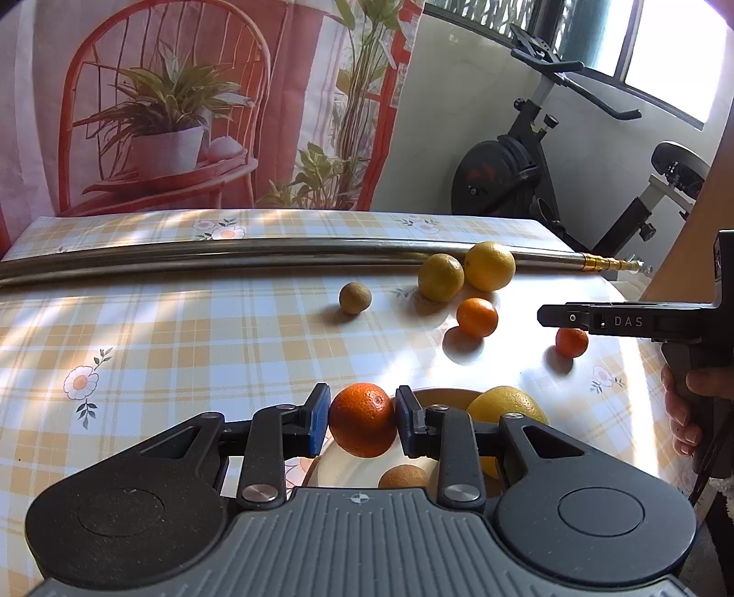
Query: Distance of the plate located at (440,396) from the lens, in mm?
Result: 215 millimeters
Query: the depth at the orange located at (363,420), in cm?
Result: 12.9 centimeters
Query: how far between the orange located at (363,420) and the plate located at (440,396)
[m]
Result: 0.101 meters
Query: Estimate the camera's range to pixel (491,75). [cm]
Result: 119.1 centimeters
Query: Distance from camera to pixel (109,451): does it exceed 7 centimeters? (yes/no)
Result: Yes
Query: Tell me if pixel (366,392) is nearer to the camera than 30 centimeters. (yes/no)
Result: Yes
